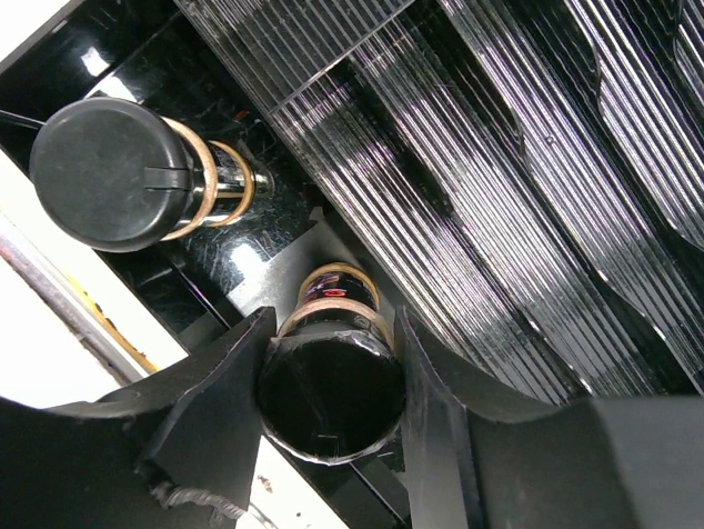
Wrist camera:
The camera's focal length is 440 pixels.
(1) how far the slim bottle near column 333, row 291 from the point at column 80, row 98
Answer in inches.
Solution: 6.0 inches
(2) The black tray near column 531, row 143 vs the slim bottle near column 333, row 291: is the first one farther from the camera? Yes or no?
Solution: yes
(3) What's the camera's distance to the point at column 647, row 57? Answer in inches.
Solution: 8.1 inches
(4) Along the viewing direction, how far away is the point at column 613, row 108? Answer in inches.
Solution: 8.3 inches
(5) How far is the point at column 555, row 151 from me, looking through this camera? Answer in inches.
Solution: 8.4 inches
